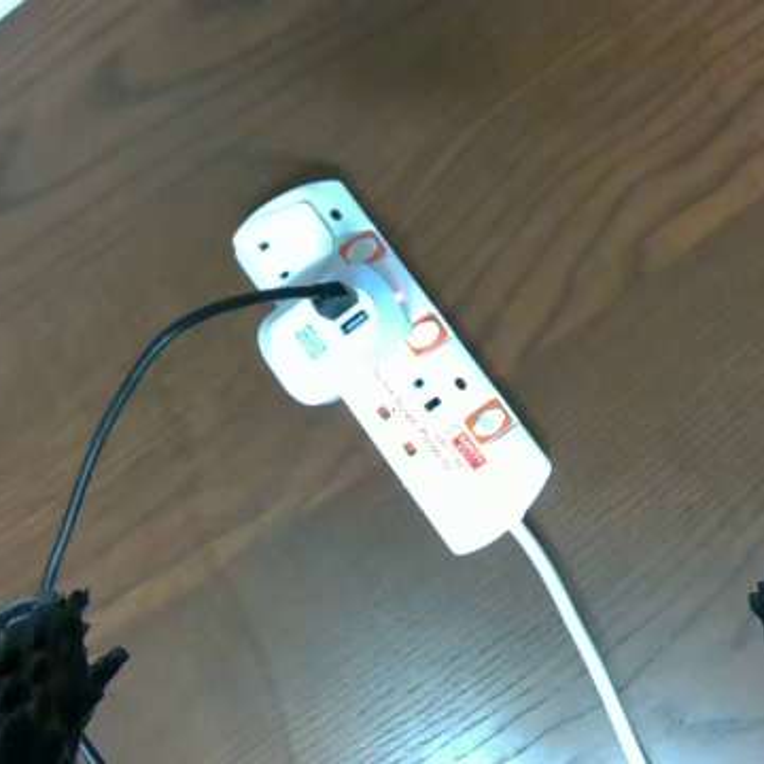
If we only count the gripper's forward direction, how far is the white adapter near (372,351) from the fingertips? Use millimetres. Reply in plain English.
The gripper's remaining advance to be level with the white adapter near (372,351) is 229 millimetres.

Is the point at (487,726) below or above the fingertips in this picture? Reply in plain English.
In the picture, the point at (487,726) is below the fingertips.

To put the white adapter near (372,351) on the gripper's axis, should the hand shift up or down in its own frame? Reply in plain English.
For pointing at the white adapter near (372,351), the required vertical shift in the tool frame is down.

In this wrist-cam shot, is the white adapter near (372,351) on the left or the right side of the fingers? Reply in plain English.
In the photo, the white adapter near (372,351) is found to the left of the gripper.

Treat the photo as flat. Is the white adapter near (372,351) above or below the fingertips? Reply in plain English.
The white adapter near (372,351) appears above the fingertips in the photo.

